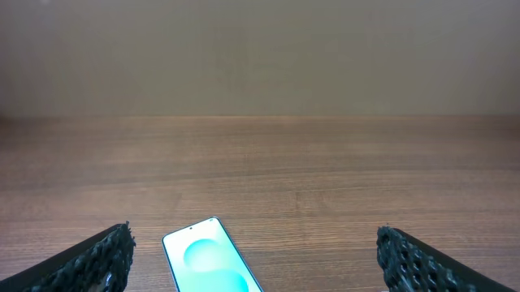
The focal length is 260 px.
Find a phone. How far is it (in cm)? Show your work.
Position in the image: (208, 267)
Edges: (174, 278), (239, 253)
Size in pixels = √((239 − 174)² + (278 − 253)²) = 70 px
Real size ≈ 6.8 cm
Distance = focal length × real size / size in pixels = 260 × 6.8 / 70 = 25.3 cm
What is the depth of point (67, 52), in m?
0.531
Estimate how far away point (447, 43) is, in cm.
56.1
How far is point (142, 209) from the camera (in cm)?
34.5
